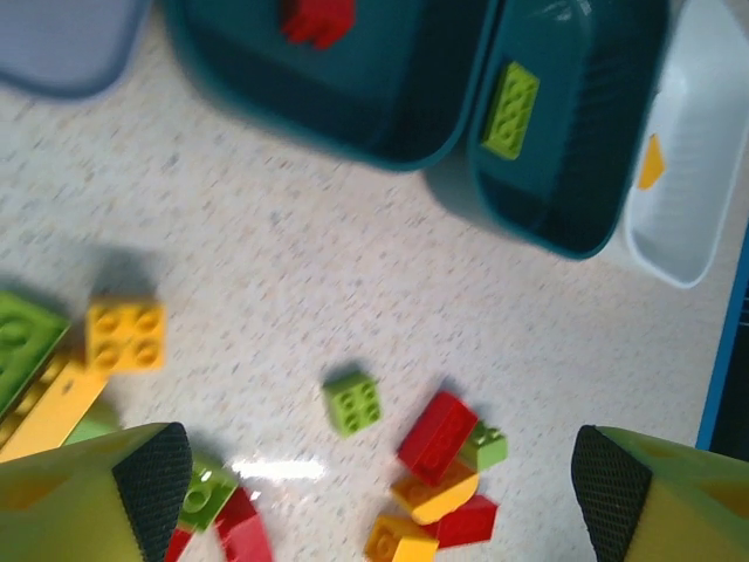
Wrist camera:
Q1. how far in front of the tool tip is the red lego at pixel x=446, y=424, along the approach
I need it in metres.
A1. Around 0.190 metres forward.

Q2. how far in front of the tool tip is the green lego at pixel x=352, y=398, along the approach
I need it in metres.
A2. Around 0.160 metres forward.

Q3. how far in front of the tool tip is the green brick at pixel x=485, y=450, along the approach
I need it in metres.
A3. Around 0.187 metres forward.

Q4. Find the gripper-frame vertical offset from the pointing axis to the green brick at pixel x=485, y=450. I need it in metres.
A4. The TCP, moving up or down in the end effector's frame to center on the green brick at pixel x=485, y=450, needs to go 0.204 metres down.

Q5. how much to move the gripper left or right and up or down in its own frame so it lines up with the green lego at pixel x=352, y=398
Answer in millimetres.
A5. To line the gripper up with the green lego at pixel x=352, y=398 in its own frame, it should move 18 millimetres left and 129 millimetres down.

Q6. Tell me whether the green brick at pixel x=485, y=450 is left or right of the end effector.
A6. Should be right.

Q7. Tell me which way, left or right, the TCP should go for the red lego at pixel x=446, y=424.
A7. For the red lego at pixel x=446, y=424, it's right.

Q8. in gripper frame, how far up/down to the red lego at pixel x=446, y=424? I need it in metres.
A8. The TCP, moving up or down in gripper coordinates to center on the red lego at pixel x=446, y=424, needs to go 0.179 metres down.

